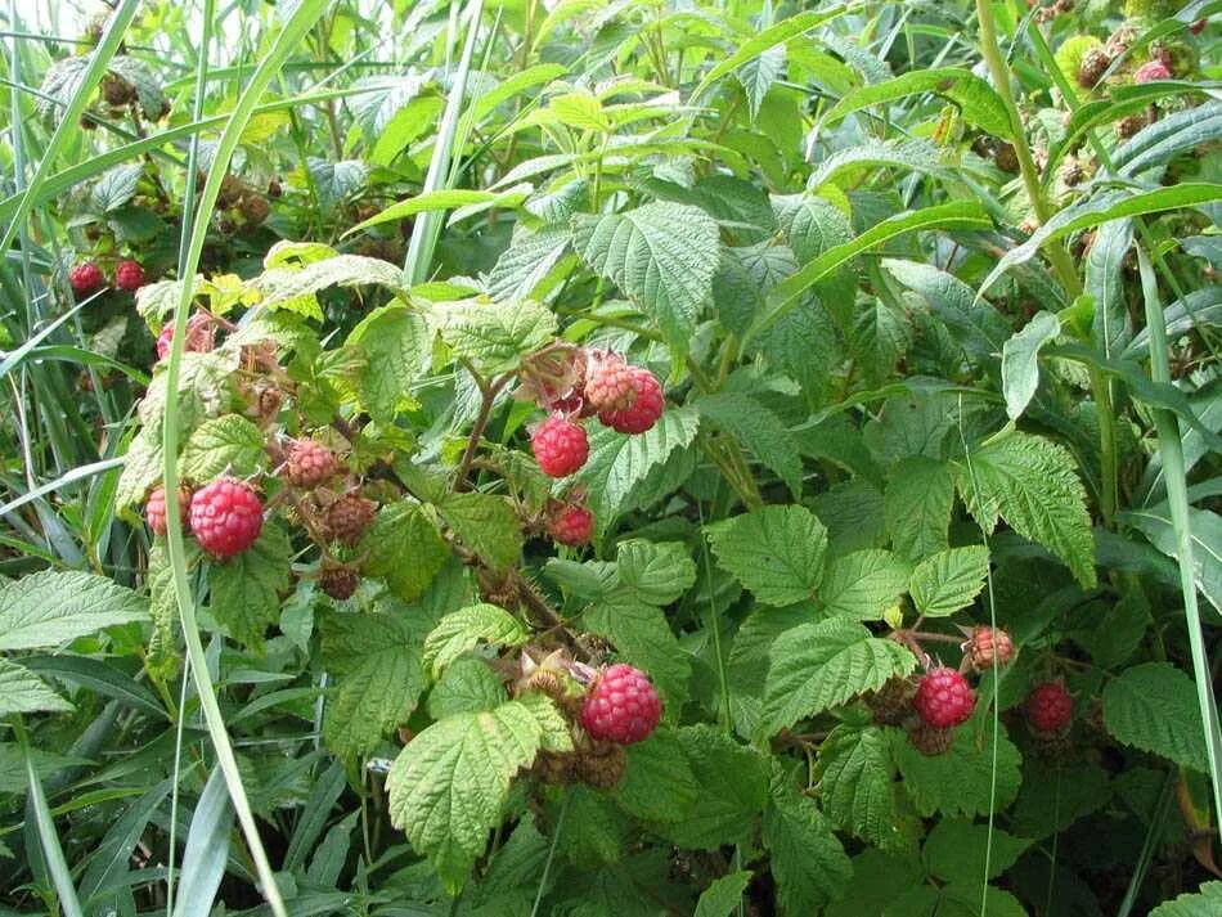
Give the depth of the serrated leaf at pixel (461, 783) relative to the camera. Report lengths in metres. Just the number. 0.425
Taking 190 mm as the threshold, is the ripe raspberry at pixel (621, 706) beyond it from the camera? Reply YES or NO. YES
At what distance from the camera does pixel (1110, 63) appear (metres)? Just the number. 0.640
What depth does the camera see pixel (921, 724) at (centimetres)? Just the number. 48.9
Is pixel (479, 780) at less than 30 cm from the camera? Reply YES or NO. NO
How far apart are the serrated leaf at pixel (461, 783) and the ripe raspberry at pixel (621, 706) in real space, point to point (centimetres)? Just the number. 4.3
